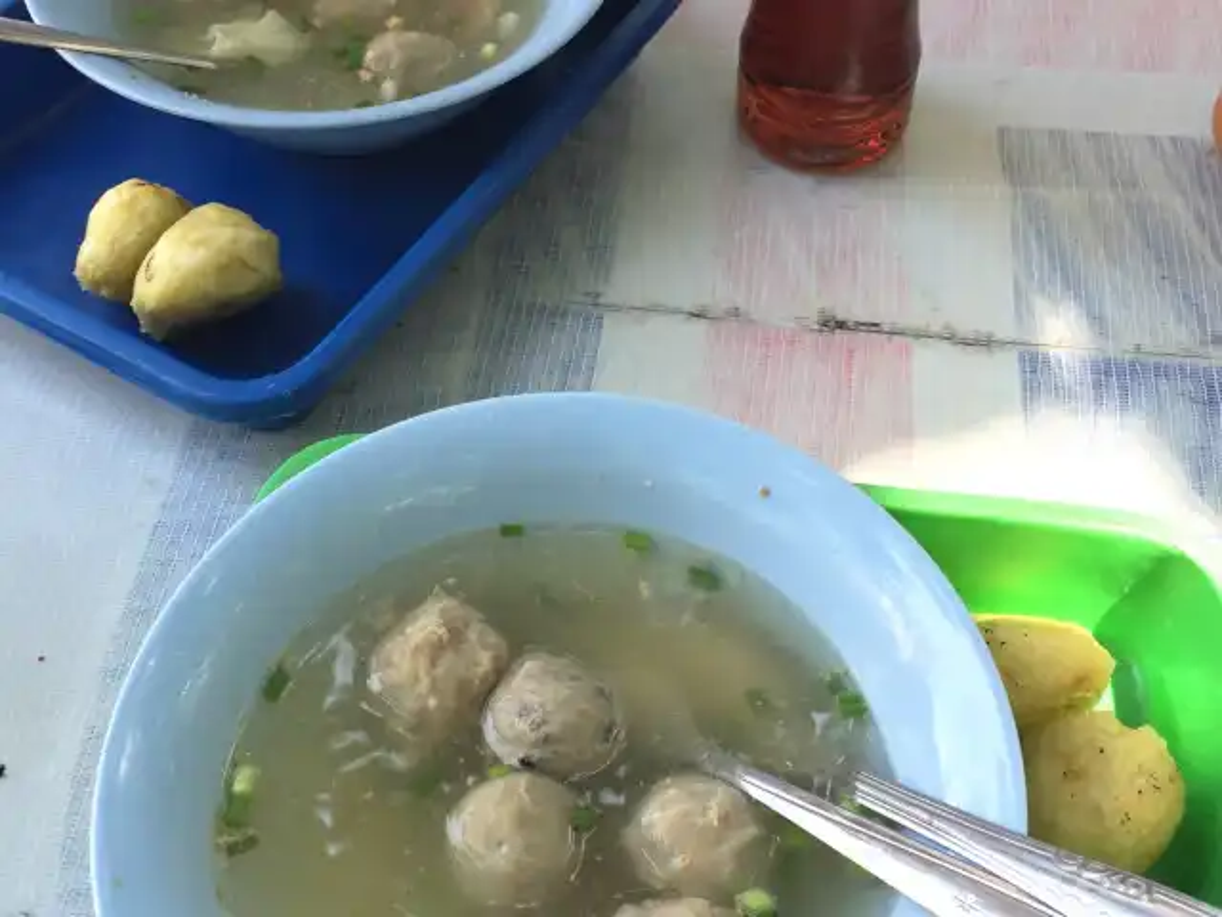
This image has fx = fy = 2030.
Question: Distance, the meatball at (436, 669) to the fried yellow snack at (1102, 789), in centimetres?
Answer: Best guess: 14.3 centimetres.

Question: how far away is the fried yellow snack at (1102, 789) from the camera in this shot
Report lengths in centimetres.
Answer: 42.5 centimetres from the camera.

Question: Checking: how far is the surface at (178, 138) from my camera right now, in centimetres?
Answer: Around 62.3 centimetres.

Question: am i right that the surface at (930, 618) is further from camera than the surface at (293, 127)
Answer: no

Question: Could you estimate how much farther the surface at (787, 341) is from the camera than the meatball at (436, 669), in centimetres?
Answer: It's 13.4 centimetres farther away.

